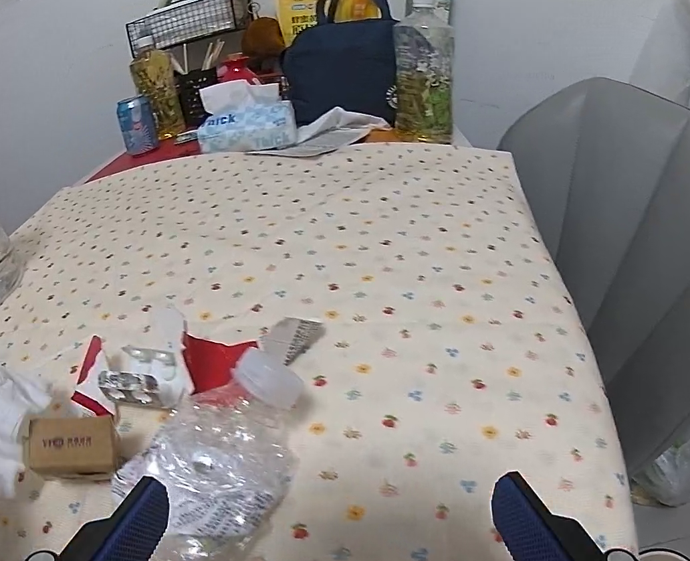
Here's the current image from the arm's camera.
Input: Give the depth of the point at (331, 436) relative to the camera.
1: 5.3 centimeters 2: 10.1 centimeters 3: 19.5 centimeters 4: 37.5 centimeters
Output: 3
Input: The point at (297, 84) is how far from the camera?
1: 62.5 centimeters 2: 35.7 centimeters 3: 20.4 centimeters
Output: 1
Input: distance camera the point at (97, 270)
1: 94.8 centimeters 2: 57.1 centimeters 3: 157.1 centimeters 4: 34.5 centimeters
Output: 4
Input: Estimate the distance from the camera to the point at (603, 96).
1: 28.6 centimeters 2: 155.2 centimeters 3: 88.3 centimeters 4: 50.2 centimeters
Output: 4
